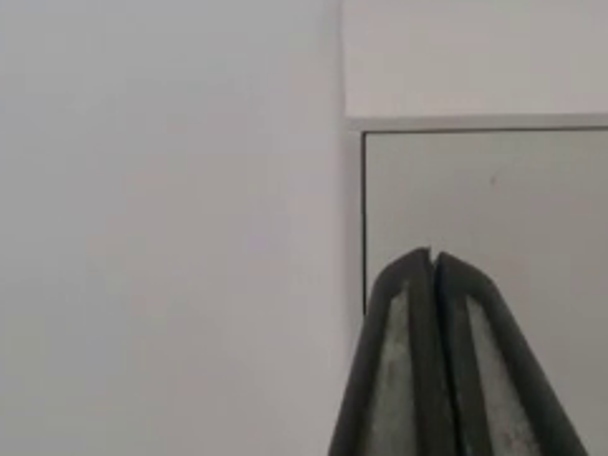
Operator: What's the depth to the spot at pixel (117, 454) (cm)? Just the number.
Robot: 93.7
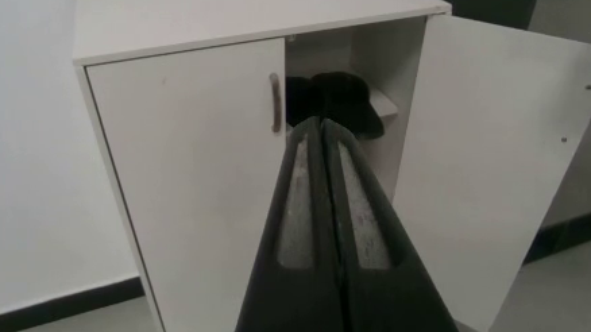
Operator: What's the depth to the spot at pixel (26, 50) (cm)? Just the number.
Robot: 62.6
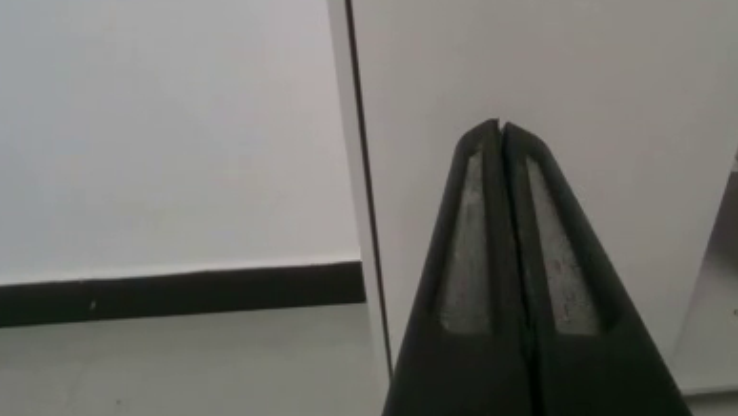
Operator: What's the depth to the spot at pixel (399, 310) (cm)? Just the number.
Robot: 39.9
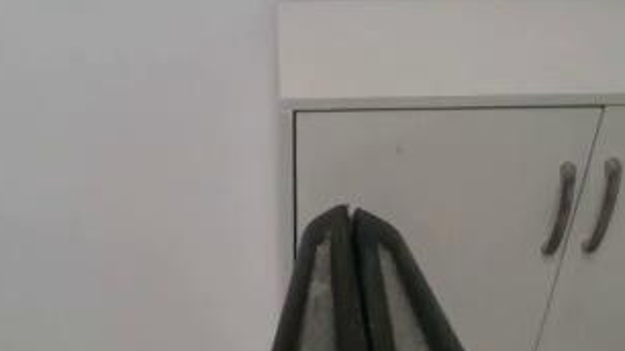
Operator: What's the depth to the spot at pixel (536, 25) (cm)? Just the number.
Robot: 60.3
